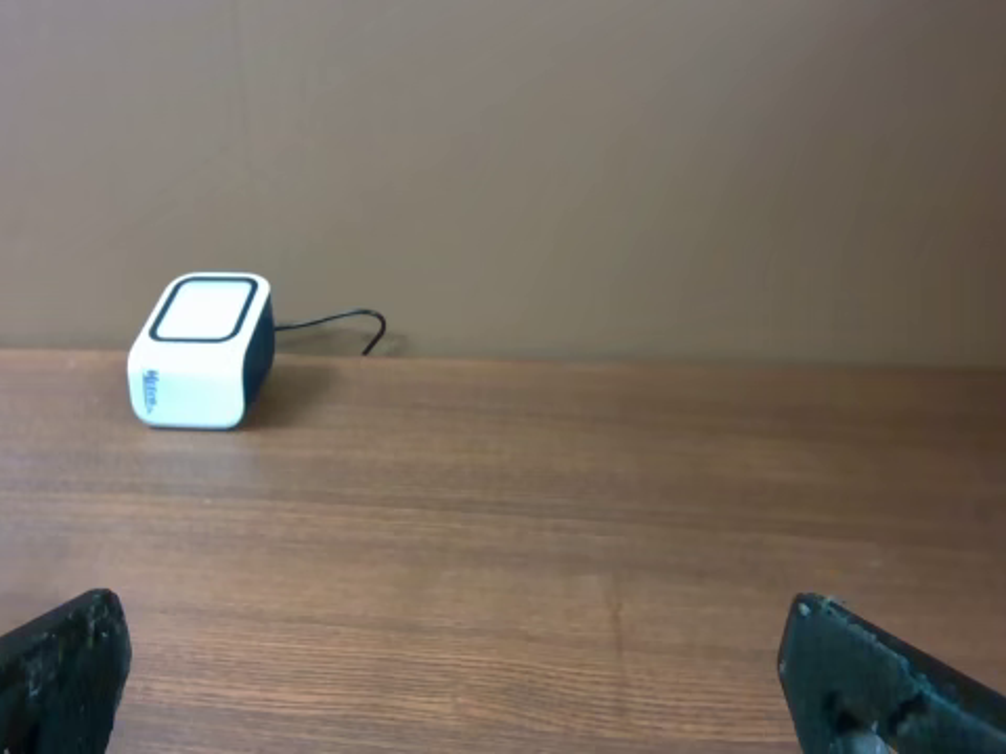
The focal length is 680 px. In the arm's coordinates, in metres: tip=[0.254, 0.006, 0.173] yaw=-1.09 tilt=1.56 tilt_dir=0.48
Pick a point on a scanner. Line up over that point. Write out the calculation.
Scanner: pixel (204, 348)
Where the gripper would land: below the picture
Offset right in the picture ≈ -0.187 m
Offset up in the picture ≈ 0.387 m
Picture right, in the arm's axes = (cos(yaw), sin(yaw)) = (cos(-1.09), sin(-1.09)) = (0.462, -0.887)
Picture up, in the arm's axes = (-sin(yaw), cos(yaw)) = (0.887, 0.462)
Move = offset right × picture right + offset up × picture up = -0.187 × (0.462, -0.887) + 0.387 × (0.887, 0.462) = (0.257, 0.345) m
New position = tip + move = (0.254, 0.006) + (0.257, 0.345) = (0.511, 0.351) m
Length of the move = √(0.257² + 0.345²) = 0.430 m
Lined up before the move (within 0.02 m)? 0.430 ≥ 0.02, so no
